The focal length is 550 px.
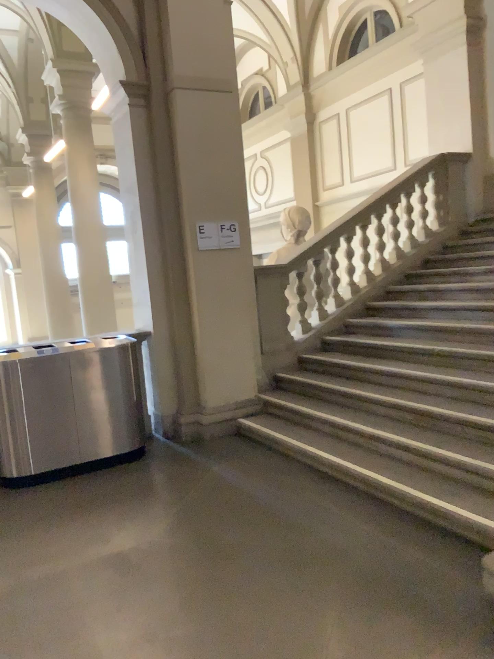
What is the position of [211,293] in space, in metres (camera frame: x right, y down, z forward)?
(-0.32, -0.32, 4.96)

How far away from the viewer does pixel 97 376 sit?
4402 millimetres

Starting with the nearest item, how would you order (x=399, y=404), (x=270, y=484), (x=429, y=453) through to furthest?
(x=429, y=453) → (x=270, y=484) → (x=399, y=404)

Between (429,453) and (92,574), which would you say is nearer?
(92,574)

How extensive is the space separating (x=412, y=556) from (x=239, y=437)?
2459 mm

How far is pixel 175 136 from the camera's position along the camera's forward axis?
4.99m

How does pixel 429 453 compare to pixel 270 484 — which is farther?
pixel 270 484

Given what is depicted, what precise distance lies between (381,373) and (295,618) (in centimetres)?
266

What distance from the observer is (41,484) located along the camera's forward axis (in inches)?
164

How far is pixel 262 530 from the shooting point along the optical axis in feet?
10.2

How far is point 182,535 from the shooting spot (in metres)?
3.15

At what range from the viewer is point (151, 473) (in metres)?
4.24

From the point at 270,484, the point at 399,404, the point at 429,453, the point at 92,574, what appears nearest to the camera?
the point at 92,574

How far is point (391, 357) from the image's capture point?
4850mm

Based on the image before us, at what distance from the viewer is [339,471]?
3.70 meters

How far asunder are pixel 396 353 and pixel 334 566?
2.58 m

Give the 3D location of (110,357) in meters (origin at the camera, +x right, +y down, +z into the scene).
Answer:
(-1.10, 0.23, 4.45)

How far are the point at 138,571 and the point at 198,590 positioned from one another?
1.26 feet

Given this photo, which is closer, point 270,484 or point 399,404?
point 270,484

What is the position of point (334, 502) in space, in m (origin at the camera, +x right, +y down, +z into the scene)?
(0.54, 1.07, 3.42)

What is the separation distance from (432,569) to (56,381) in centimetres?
296

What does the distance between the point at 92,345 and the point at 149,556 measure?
1952 mm

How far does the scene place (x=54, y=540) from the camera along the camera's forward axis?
324cm
